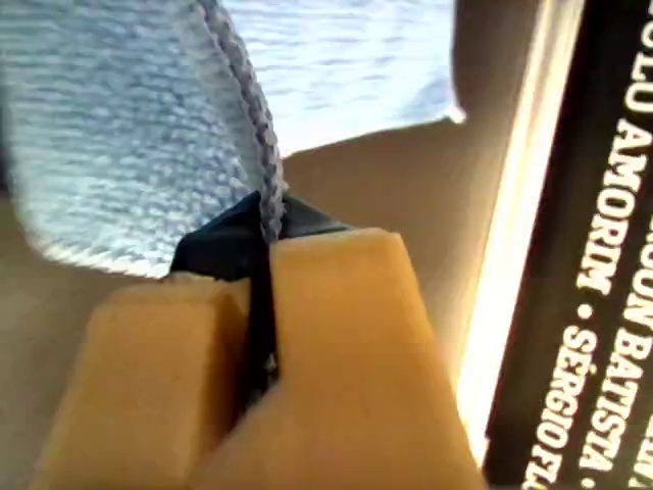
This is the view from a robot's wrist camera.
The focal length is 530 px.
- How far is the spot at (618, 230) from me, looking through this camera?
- ~17.6 in
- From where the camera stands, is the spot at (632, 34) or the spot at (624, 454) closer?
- the spot at (632, 34)
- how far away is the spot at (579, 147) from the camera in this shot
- ~18.0 in
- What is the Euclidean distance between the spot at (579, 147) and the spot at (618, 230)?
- ~3.1 in
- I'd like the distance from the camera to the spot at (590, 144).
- ~17.7 in
